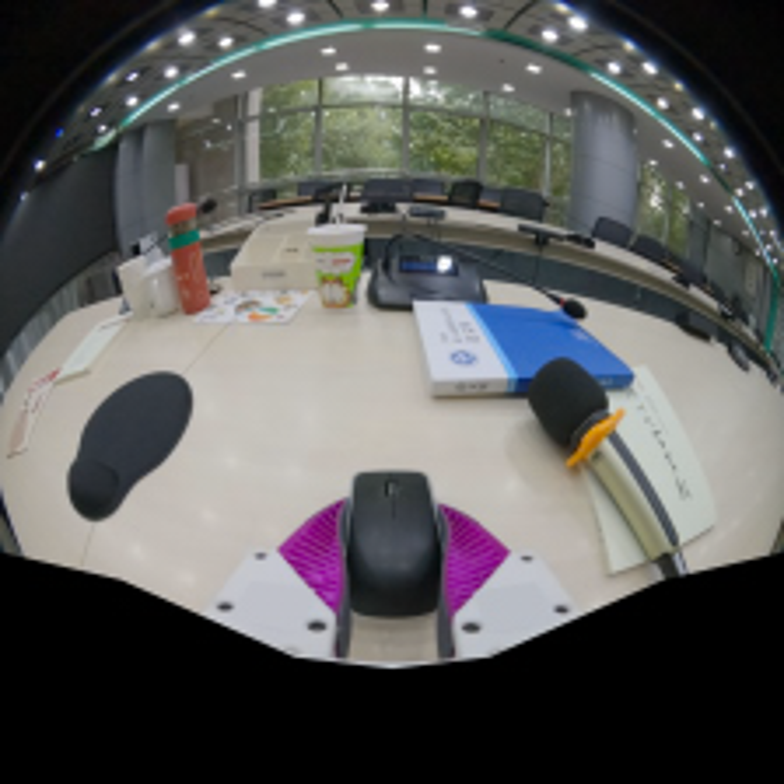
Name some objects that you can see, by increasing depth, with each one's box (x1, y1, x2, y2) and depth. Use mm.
- black conference microphone: [528, 357, 686, 578]; 230 mm
- blue and white book: [413, 301, 634, 396]; 357 mm
- red bottle: [164, 203, 210, 315]; 398 mm
- green and white cup: [308, 224, 368, 312]; 407 mm
- black conference microphone: [410, 234, 588, 318]; 420 mm
- white mug: [144, 259, 178, 318]; 462 mm
- colorful sticker sheet: [196, 290, 312, 326]; 504 mm
- beige box: [231, 228, 318, 290]; 557 mm
- black office chair: [448, 178, 483, 210]; 2267 mm
- black office chair: [592, 217, 634, 248]; 2304 mm
- black office chair: [500, 189, 550, 220]; 2378 mm
- black office chair: [298, 182, 332, 200]; 3564 mm
- black office chair: [413, 178, 444, 196]; 3724 mm
- black office chair: [480, 186, 504, 210]; 3758 mm

